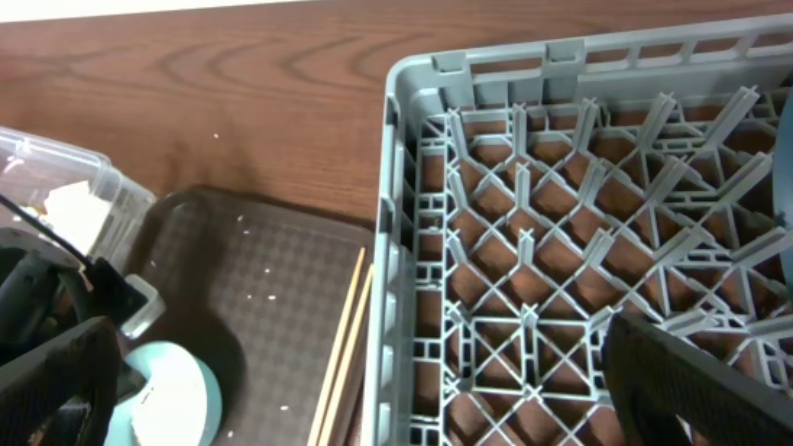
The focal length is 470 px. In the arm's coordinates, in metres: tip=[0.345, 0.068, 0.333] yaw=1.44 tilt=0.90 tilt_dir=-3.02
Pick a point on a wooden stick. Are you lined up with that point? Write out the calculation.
Wooden stick: pixel (355, 281)
Where the gripper would land if lowered vertically: (483, 391)
Error right in the image ≈ -0.113 m
Error up in the image ≈ 0.097 m
Image right, in the arm's axes = (cos(yaw), sin(yaw)) = (cos(1.44), sin(1.44)) = (0.130, 0.991)
Image up, in the arm's axes = (-sin(yaw), cos(yaw)) = (-0.991, 0.130)
Move = error right × image right + error up × image up = -0.113 × (0.130, 0.991) + 0.097 × (-0.991, 0.130) = (-0.111, -0.099) m
New position = tip + move = (0.345, 0.068) + (-0.111, -0.099) = (0.234, -0.031) m
Length of the move = √((-0.111)² + (-0.099)²) = 0.149 m
Lined up (within 0.02 m)? 0.149 ≥ 0.02, so no
